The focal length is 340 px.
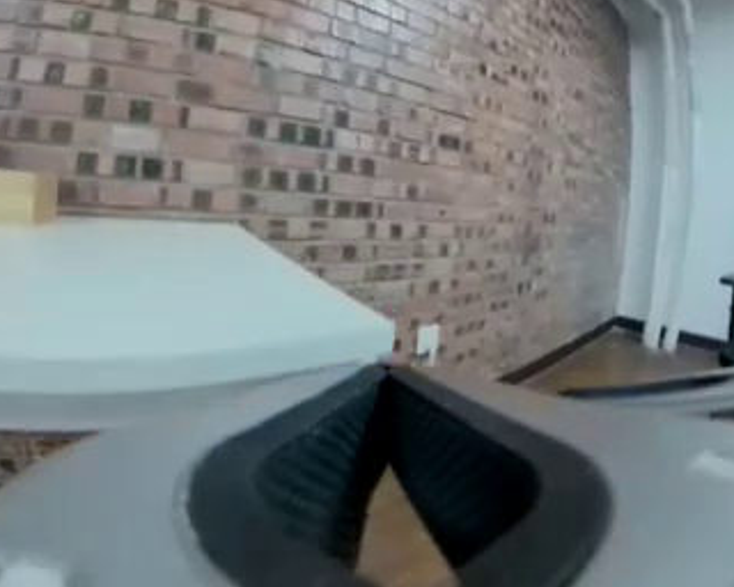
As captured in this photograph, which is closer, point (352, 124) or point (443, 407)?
point (443, 407)

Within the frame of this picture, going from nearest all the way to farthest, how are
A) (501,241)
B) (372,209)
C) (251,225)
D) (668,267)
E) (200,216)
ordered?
(200,216)
(251,225)
(372,209)
(501,241)
(668,267)

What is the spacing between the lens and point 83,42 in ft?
1.318

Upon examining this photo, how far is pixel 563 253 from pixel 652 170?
42.37 inches

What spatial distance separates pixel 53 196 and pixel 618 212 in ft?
7.940

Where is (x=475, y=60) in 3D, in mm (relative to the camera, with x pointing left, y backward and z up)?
(-353, -883, 709)

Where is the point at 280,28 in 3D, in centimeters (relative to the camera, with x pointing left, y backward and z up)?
(18.9, -57.9, 55.6)

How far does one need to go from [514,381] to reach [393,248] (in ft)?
2.972

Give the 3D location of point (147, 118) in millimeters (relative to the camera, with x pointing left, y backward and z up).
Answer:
(416, -518, 307)

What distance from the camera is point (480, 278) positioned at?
1.142 m

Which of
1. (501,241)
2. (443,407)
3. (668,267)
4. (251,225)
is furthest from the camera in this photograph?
(668,267)

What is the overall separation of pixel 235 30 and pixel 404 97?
45.8 cm

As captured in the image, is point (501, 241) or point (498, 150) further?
point (501, 241)

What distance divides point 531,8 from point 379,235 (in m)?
1.113

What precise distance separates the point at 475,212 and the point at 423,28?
584 millimetres

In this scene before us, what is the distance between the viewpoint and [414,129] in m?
0.838

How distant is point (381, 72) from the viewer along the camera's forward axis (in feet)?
2.416

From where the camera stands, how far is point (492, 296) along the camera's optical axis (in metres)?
1.207

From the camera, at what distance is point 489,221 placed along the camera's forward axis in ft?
3.598

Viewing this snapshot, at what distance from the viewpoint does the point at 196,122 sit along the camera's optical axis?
56.7cm

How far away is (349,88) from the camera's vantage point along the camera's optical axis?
709mm

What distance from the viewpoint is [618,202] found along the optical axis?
68.16 inches

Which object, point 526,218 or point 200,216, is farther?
point 526,218
